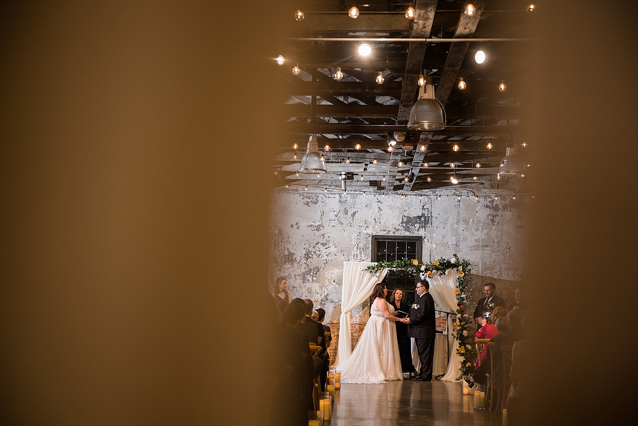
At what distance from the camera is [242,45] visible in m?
1.87

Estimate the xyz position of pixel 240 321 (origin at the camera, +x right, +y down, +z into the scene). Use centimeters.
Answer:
(-31, 42, 199)

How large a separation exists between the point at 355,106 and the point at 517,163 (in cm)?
202

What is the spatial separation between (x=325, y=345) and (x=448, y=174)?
5.04 m

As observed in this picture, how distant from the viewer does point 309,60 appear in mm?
4648

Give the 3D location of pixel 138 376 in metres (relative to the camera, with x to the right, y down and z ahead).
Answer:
(-0.42, 0.38, 1.19)

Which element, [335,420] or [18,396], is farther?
[335,420]

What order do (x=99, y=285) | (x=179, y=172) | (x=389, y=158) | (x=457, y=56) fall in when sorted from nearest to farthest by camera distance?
(x=99, y=285) → (x=179, y=172) → (x=457, y=56) → (x=389, y=158)

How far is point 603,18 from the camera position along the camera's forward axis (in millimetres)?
1701

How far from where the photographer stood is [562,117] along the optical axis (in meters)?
1.77

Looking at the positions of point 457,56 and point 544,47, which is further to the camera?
point 457,56

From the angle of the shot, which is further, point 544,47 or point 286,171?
point 286,171

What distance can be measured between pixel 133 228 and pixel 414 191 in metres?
10.8

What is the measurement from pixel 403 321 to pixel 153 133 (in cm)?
851

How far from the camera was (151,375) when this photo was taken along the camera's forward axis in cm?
125

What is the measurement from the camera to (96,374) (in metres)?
1.06

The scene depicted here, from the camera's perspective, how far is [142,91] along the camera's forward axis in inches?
47.5

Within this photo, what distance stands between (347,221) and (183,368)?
1047cm

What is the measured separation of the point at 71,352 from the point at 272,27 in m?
1.70

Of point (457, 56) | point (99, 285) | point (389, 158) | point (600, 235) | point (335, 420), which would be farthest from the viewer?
point (389, 158)

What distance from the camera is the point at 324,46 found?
4703 millimetres

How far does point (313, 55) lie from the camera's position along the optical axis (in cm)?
467

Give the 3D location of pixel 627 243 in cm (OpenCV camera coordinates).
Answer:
(97, 10, 159)
